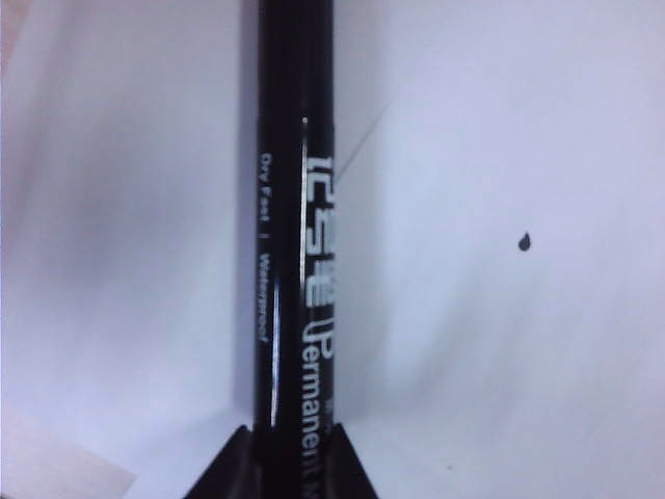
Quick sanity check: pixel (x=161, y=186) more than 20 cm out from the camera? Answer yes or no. no
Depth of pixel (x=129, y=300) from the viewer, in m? Approximately 0.113 m.
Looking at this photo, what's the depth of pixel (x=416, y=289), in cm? About 10.6 cm from the camera.
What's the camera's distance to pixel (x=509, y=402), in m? I'd say 0.106 m.
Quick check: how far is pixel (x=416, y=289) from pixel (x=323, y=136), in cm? Around 4.0 cm, point to point.
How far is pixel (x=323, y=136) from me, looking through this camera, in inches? I'd estimate 3.7 in.
